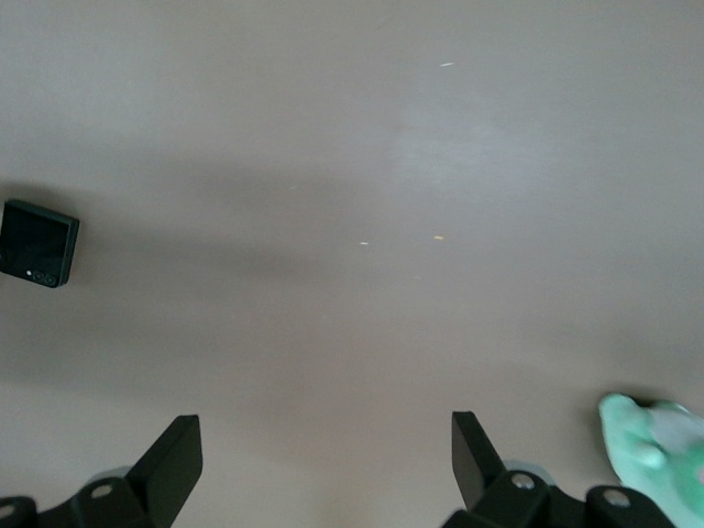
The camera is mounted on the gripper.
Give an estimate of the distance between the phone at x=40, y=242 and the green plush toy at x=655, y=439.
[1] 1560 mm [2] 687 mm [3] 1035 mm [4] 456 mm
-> 2
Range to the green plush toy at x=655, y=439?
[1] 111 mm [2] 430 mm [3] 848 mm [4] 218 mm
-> 2
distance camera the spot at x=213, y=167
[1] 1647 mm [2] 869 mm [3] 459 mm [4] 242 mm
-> 3
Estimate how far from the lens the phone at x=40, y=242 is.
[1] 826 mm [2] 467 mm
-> 2
